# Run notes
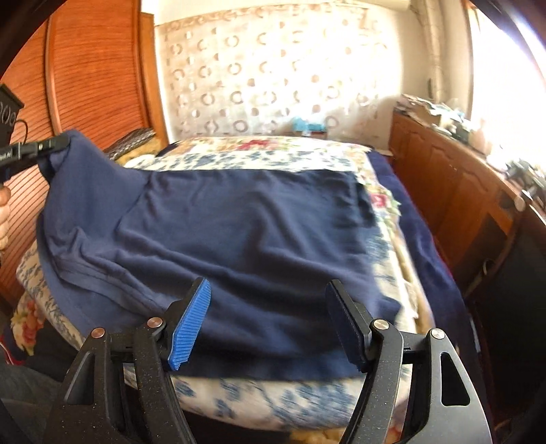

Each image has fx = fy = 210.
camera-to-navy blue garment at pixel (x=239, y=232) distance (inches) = 8.6
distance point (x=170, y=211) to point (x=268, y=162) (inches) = 8.8
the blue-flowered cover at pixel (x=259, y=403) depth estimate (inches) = 4.1
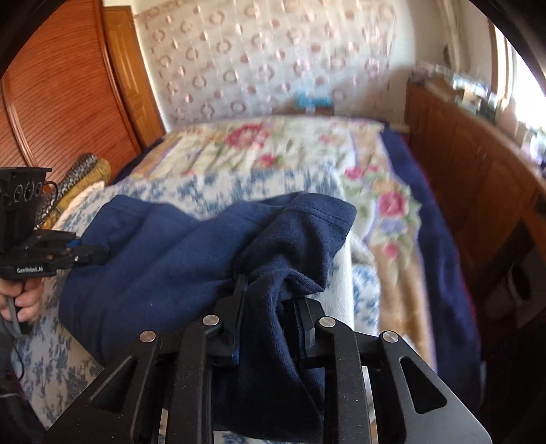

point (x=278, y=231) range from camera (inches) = 5.1
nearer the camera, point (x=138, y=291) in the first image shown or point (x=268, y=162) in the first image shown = point (x=138, y=291) in the first image shown
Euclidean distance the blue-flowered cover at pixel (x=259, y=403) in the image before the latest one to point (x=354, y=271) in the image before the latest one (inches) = 4.8
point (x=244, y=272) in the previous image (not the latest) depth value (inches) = 6.9
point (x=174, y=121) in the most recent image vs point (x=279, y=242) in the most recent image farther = point (x=174, y=121) in the most recent image
